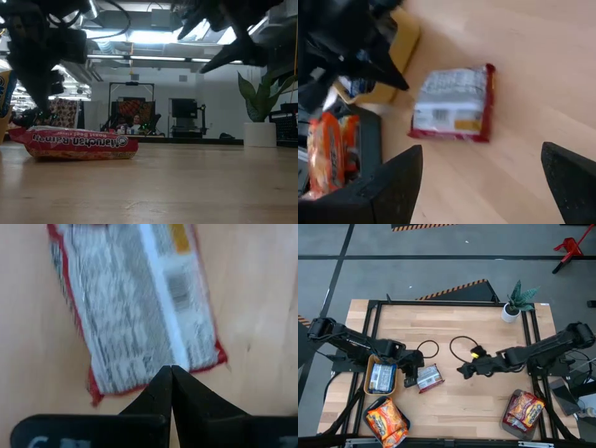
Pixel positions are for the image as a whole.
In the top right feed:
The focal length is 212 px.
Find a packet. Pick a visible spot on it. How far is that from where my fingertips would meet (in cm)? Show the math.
Where the fingertips would meet: pixel (482, 154), depth ≈ 10.9 cm
Packet: pixel (455, 104), depth ≈ 28.4 cm
Forward = object depth - fingertip depth = 28.4 - 10.9 = 17.5 cm
Right of the fingertips ≈ -2.0 cm
Down from the fingertips ≈ -3.7 cm
Straight-line distance = √(forward² + right² + down²) = √(17.5² + (-2.0)² + (-3.7)²) = 18.0 cm
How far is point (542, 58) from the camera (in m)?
0.255
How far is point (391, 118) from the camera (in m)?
0.434
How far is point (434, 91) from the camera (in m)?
0.310
